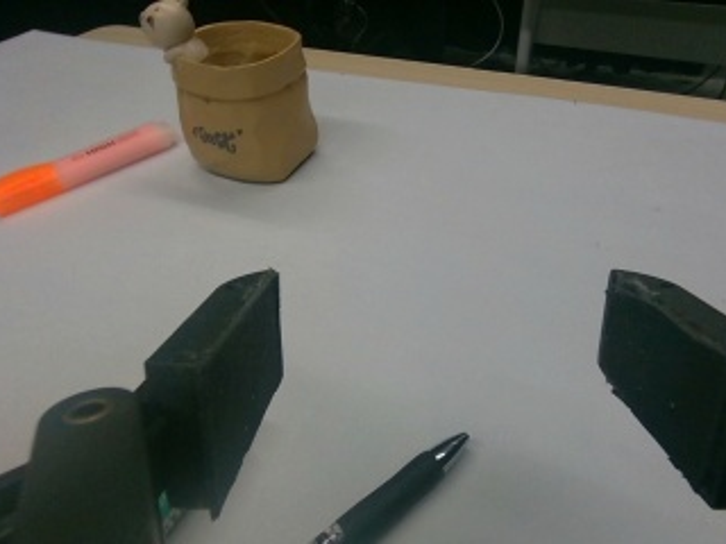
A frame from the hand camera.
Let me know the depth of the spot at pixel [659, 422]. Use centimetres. 7.8 centimetres.
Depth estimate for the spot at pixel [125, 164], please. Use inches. 13.7 inches.
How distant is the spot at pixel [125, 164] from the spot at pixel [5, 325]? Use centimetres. 14.1 centimetres.
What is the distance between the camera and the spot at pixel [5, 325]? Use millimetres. 249 millimetres.
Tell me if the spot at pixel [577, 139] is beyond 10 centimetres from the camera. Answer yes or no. Yes.
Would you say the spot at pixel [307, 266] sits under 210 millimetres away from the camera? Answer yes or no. No.
